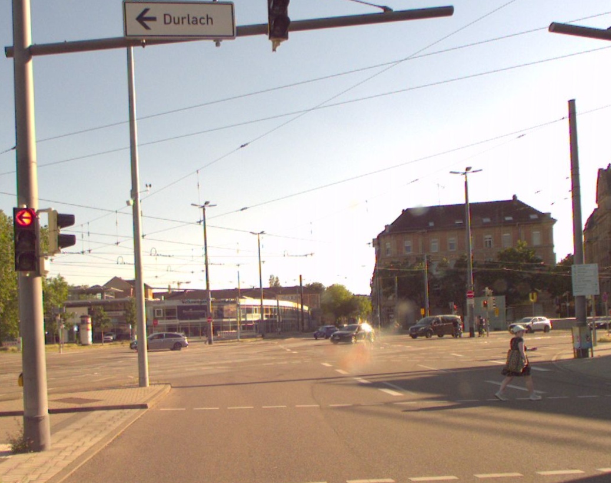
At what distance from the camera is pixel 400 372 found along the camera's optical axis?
1942 cm

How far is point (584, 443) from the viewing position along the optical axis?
7814 mm

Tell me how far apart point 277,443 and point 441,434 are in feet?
7.98

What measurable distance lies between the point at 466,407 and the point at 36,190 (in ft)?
28.2

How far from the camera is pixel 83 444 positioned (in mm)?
7215

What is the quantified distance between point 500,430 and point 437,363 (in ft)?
48.1

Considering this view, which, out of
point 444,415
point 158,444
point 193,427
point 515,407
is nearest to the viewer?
point 158,444

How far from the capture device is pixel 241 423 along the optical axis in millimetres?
9032

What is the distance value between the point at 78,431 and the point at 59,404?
298 centimetres

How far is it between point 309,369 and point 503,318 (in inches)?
2295

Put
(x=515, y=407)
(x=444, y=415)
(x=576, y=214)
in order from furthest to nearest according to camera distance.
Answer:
(x=576, y=214)
(x=515, y=407)
(x=444, y=415)

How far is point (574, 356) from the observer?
2550 cm

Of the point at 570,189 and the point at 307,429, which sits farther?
the point at 570,189

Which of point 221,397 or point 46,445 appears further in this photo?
point 221,397

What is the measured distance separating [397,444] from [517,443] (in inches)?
60.8

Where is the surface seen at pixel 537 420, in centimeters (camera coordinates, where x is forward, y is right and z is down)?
(965, 368, 290)

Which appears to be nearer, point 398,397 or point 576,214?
point 398,397

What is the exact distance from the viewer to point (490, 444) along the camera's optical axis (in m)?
7.65

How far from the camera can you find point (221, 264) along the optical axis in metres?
33.7

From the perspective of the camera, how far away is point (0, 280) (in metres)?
69.3

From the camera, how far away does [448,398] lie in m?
12.8

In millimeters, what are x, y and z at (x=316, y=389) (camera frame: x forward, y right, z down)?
(14805, 231, 3812)

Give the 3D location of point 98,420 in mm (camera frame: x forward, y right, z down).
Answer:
(9237, -3631, 3054)
